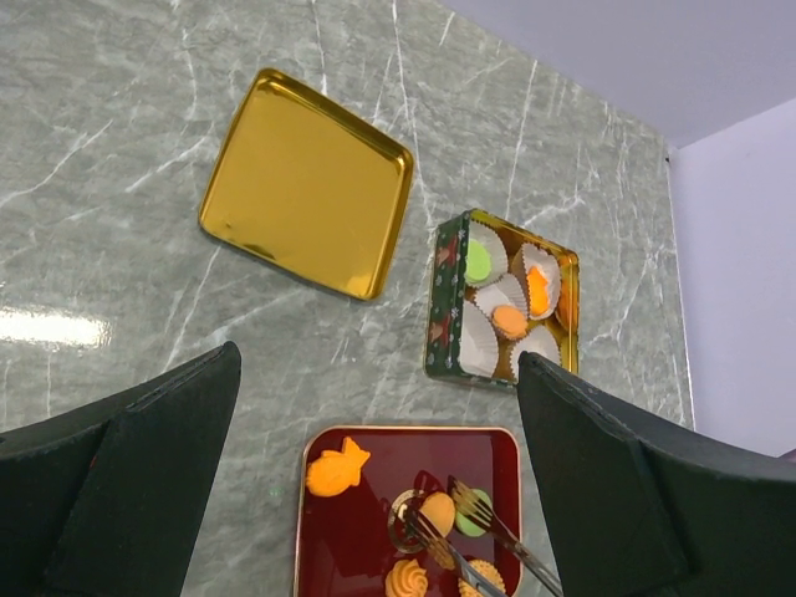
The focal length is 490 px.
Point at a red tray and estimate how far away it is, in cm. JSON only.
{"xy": [373, 442], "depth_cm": 43.8}
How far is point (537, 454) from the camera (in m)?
0.127
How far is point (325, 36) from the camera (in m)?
0.495
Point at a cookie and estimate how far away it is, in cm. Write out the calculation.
Position in the image: (435, 513)
Edge pixels: (428, 496), (452, 524)
Size in the image = sqrt((452 - 428)^2 + (524 - 496)^2) = 37 px
Real size ≈ 3.6 cm
Depth = focal length * real size / size in the image = 490 * 3.6 / 37 = 47.7 cm
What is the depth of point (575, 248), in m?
0.657
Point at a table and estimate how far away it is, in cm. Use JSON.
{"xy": [124, 187], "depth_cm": 36.9}
